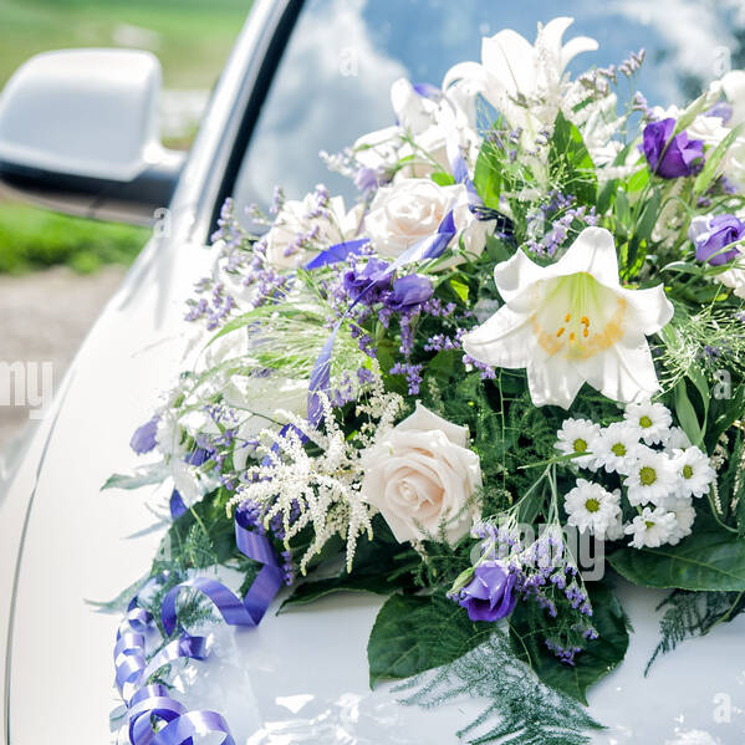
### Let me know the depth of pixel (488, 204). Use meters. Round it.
1.7 m

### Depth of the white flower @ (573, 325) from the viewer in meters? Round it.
1.5 m

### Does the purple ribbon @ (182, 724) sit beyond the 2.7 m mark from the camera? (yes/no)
No

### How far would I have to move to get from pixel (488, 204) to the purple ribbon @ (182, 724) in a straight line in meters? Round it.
0.5 m

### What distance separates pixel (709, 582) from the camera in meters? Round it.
1.6 m

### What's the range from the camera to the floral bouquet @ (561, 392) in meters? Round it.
1.5 m

